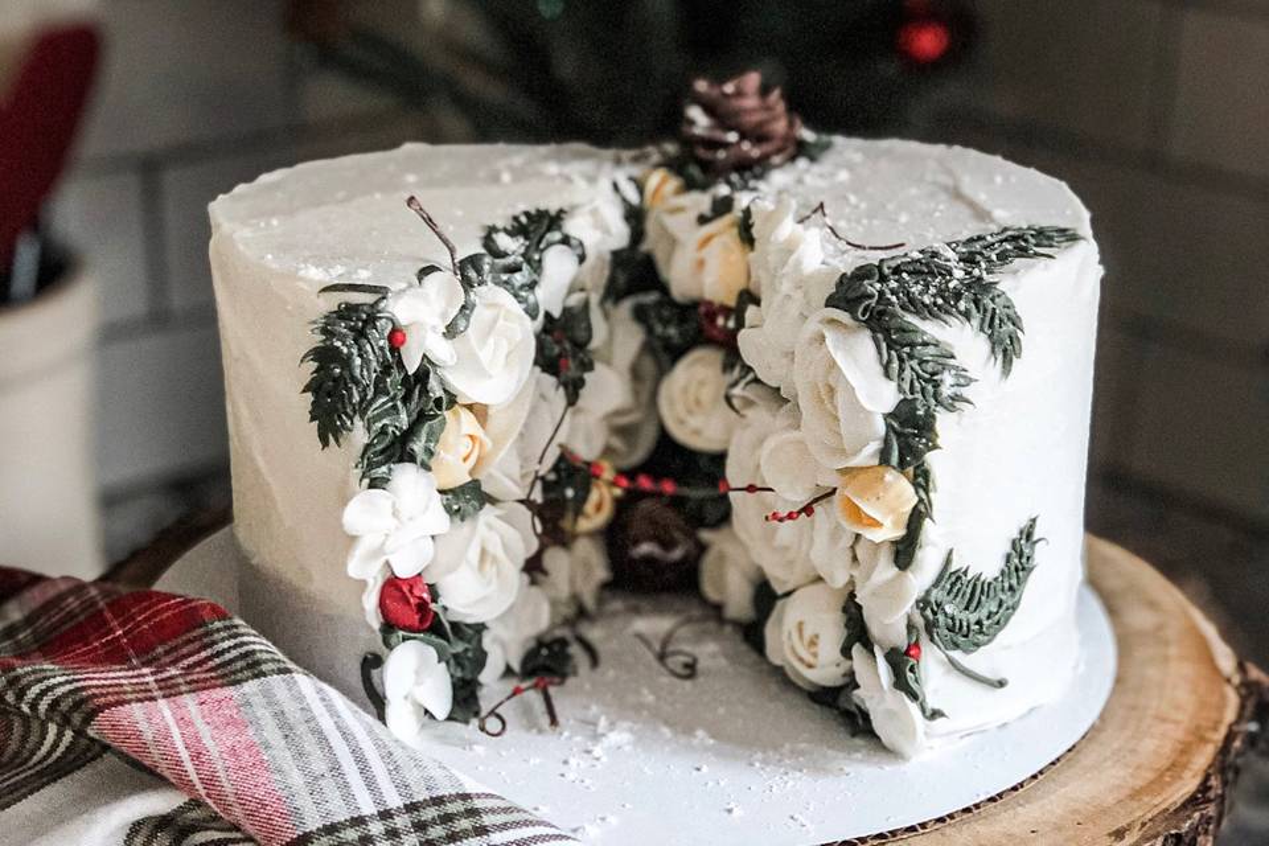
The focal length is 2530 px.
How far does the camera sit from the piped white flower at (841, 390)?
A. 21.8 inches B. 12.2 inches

A

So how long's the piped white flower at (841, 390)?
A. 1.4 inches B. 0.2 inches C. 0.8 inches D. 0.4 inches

A

